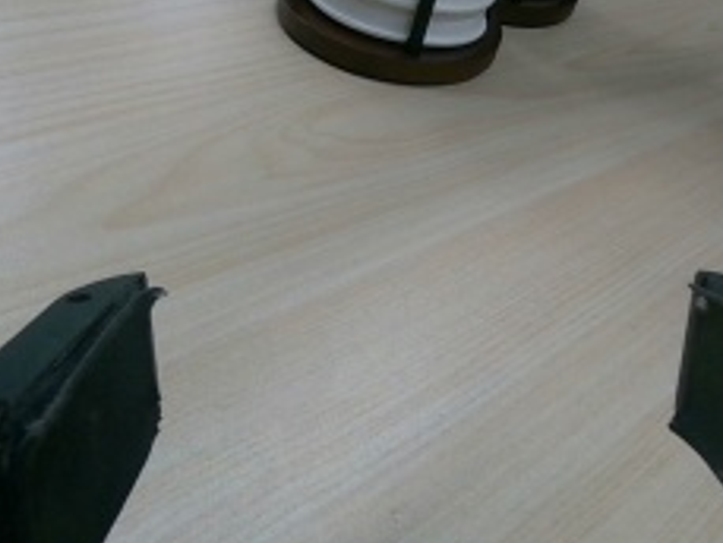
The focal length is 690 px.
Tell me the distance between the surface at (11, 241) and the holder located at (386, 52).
0.164 meters.
